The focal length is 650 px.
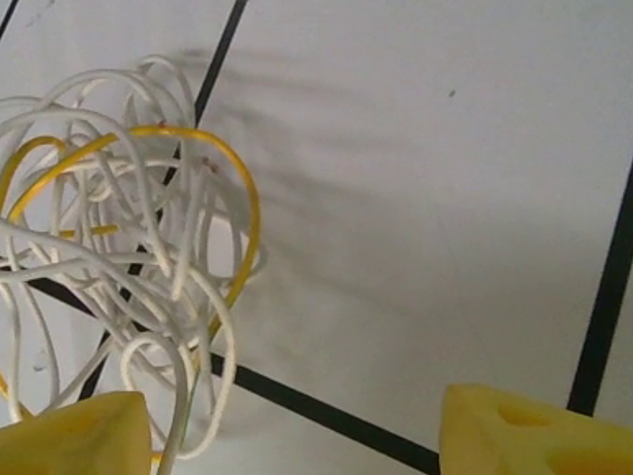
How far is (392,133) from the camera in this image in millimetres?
134

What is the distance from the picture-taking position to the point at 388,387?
0.12 meters

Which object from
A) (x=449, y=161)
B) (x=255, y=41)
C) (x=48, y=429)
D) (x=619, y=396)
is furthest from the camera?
(x=255, y=41)

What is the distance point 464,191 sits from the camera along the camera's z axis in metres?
0.12

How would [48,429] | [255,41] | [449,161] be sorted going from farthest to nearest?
[255,41] > [449,161] > [48,429]

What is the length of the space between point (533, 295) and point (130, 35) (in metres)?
0.13

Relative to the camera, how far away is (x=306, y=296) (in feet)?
0.44

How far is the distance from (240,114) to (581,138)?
0.08m

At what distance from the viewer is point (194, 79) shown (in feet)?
0.54

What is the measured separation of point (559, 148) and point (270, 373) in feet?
0.23

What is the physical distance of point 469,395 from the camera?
8.9 centimetres

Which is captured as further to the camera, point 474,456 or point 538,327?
point 538,327

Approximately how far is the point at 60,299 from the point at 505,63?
0.12 metres

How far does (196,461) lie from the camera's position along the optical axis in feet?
0.44

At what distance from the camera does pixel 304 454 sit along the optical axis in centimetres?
12.5

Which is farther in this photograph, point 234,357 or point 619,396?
point 234,357

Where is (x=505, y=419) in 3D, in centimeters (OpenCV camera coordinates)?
(2.3, 2.2, 8.3)

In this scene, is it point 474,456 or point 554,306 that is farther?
point 554,306

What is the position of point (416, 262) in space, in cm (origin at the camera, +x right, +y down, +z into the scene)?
(1.9, 0.4, 12.5)

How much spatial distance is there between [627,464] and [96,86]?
157mm

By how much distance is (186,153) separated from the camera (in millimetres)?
145

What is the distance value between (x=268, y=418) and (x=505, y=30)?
0.09 m

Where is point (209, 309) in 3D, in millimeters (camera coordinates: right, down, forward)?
(-22, 15, 135)
